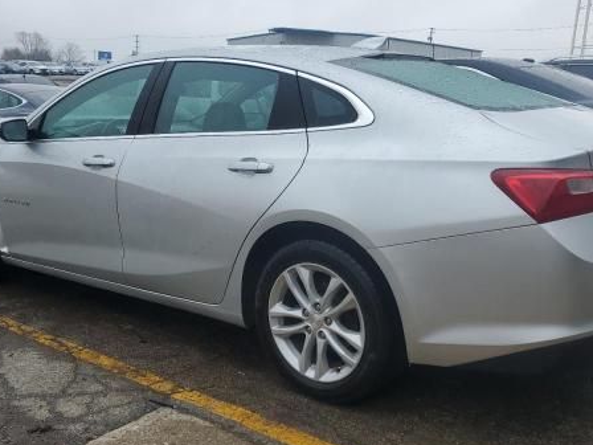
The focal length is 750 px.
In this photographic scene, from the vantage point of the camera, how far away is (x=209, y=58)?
12.7 ft

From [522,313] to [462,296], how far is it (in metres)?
0.22

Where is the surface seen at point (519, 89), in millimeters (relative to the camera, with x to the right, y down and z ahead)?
(1094, -652, 3678)

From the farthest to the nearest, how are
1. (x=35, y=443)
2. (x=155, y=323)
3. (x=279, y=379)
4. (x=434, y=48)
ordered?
1. (x=434, y=48)
2. (x=155, y=323)
3. (x=279, y=379)
4. (x=35, y=443)

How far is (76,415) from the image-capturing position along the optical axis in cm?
317

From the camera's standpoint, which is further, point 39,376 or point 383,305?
point 39,376

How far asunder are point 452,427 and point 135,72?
253cm

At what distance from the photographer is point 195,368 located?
12.1 ft

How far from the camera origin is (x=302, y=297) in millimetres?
3222

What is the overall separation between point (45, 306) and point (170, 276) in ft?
4.47

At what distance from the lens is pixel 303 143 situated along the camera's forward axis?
3249 millimetres

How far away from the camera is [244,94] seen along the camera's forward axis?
11.9 feet

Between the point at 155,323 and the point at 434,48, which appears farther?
the point at 434,48

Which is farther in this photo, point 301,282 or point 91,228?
point 91,228

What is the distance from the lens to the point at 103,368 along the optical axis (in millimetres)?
3687

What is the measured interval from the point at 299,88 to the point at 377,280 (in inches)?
39.1

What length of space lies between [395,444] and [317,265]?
2.55 ft

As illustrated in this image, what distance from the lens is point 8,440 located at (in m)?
2.95

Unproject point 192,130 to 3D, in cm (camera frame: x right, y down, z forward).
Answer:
(-52, -46, 374)

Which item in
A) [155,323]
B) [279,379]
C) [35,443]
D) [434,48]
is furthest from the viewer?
[434,48]

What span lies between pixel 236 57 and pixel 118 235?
44.0 inches

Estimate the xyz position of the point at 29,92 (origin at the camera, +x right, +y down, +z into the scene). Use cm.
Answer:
(-406, -198, 1142)

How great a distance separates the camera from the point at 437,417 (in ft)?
10.4
